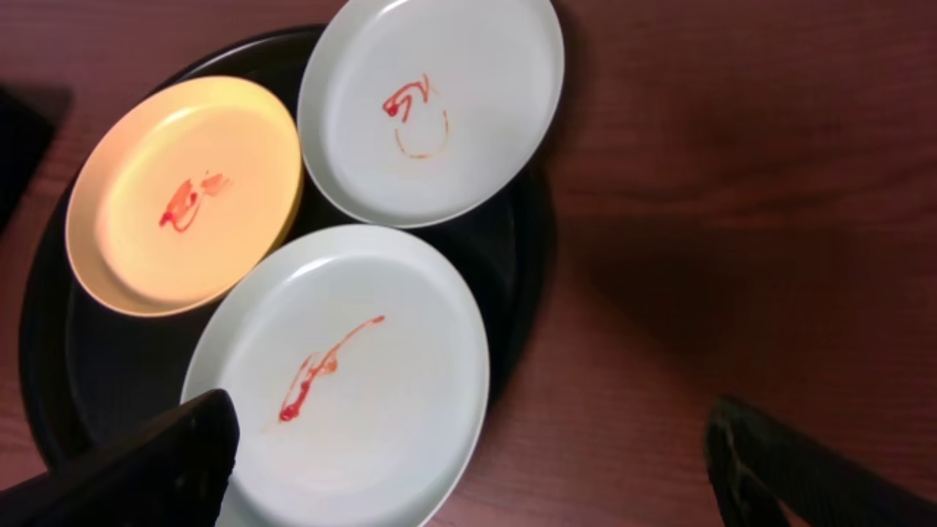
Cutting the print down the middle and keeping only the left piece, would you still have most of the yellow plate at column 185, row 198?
yes
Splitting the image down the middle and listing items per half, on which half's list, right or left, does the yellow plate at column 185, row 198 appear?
left
